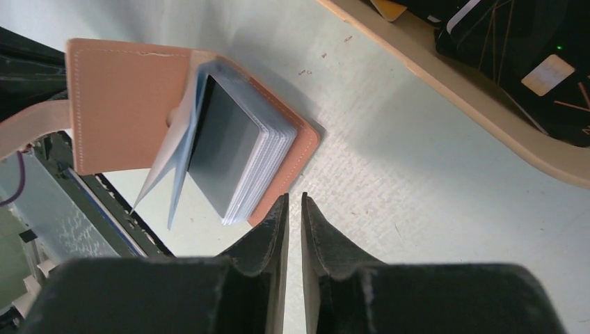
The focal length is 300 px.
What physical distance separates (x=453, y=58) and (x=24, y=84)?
238 mm

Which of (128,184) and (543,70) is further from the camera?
(128,184)

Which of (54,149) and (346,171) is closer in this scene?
(346,171)

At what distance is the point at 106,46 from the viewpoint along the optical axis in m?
0.15

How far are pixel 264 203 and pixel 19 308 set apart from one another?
1069 mm

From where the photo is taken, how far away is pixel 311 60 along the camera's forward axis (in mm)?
159

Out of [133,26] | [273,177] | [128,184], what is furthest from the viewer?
[128,184]

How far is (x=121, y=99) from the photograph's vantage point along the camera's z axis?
6.66 inches

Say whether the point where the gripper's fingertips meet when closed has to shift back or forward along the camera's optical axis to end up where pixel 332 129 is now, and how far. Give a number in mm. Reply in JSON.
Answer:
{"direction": "forward", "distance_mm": 19}

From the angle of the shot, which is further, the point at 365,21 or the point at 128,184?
the point at 128,184

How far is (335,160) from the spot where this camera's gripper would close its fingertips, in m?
0.04

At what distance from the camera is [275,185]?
0.20 meters

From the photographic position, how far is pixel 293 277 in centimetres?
24.2

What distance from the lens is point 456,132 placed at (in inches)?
5.29

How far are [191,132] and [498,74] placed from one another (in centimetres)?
13.7

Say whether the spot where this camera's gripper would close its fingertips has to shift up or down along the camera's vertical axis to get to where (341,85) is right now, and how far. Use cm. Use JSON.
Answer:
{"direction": "up", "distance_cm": 5.9}

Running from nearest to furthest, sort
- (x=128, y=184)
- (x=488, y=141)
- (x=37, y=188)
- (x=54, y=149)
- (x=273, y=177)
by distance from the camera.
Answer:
(x=488, y=141) → (x=273, y=177) → (x=128, y=184) → (x=54, y=149) → (x=37, y=188)

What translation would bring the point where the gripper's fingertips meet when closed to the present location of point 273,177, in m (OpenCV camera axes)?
(-0.014, -0.010, 0.052)

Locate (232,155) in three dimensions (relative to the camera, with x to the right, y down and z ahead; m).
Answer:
(-0.040, -0.007, 0.187)

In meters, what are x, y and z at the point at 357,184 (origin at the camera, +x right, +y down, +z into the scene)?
(0.035, 0.010, 0.173)

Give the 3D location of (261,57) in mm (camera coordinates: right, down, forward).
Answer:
(-21, -64, 175)

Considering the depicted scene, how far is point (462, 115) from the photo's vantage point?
13.0 centimetres

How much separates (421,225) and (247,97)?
0.398 ft

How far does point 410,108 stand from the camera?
5.55 inches

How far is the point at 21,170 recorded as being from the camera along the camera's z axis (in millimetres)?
539

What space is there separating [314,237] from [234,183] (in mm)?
115

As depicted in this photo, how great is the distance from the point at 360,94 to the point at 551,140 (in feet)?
0.26
